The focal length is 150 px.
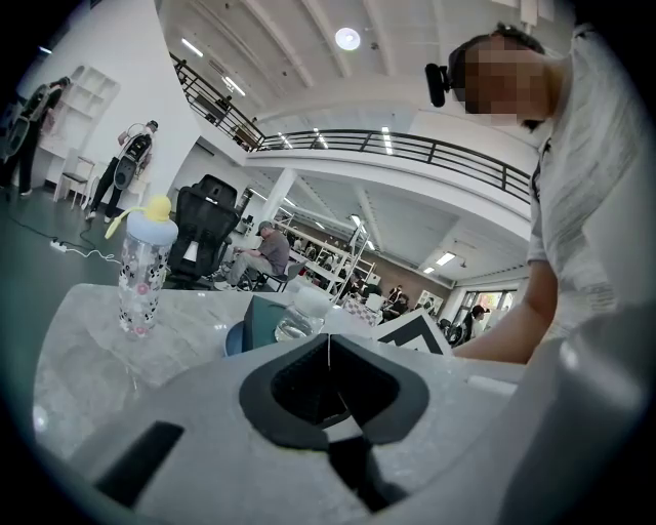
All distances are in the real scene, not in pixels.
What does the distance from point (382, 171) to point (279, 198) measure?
2147 millimetres

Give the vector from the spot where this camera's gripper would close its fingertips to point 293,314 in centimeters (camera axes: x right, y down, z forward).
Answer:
(-6.7, 4.0, 14.0)

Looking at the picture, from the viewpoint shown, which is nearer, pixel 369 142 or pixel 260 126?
pixel 369 142

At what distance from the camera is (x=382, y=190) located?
2401 mm

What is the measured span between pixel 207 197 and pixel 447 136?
3929 millimetres

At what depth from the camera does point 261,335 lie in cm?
24.4

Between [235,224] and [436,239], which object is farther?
[436,239]

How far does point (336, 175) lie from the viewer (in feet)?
8.796

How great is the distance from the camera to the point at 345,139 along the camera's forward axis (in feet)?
9.732

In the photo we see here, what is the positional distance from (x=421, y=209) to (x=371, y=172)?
54.18 inches

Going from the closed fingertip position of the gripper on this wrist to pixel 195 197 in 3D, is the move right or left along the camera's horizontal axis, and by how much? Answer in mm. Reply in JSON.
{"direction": "left", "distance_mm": 994}

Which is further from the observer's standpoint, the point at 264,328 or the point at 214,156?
the point at 214,156

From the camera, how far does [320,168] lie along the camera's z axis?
2.782 meters

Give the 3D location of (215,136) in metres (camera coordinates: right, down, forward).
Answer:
(-3.075, -3.341, 2.993)

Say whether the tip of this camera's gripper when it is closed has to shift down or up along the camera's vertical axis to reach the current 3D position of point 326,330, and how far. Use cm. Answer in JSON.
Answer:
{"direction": "down", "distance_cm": 27.0}

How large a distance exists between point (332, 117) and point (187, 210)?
19.846 feet

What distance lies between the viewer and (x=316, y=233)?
225.21 inches

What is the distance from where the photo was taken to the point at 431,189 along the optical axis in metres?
1.879

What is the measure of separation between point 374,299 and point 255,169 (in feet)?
16.227

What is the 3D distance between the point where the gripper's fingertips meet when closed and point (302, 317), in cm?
15.3

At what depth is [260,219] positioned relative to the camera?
122.07 inches

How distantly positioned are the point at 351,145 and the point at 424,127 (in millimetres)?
1643

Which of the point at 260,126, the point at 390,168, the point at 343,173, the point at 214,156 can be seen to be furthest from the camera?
the point at 260,126

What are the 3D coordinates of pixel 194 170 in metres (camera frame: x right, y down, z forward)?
(-3.919, -2.585, 3.300)

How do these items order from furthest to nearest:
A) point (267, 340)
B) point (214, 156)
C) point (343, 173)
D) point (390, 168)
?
point (214, 156) > point (343, 173) > point (390, 168) > point (267, 340)

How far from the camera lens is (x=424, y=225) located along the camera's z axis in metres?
3.257

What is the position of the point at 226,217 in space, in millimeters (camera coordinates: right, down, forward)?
(-825, -332, 1093)
